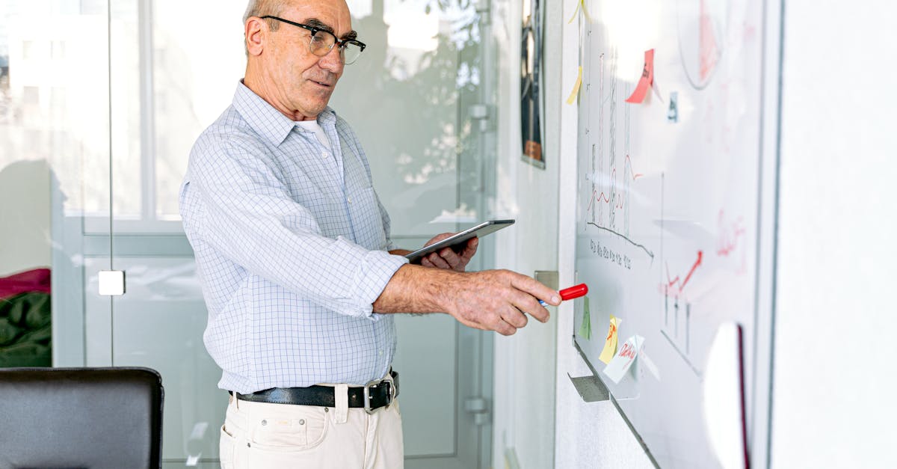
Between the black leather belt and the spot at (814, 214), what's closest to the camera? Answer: spot at (814, 214)
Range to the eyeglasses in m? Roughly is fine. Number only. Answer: 2.1
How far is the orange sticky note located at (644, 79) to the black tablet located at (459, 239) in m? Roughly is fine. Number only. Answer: 0.4
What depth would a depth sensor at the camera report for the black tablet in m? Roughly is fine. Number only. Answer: 1.9
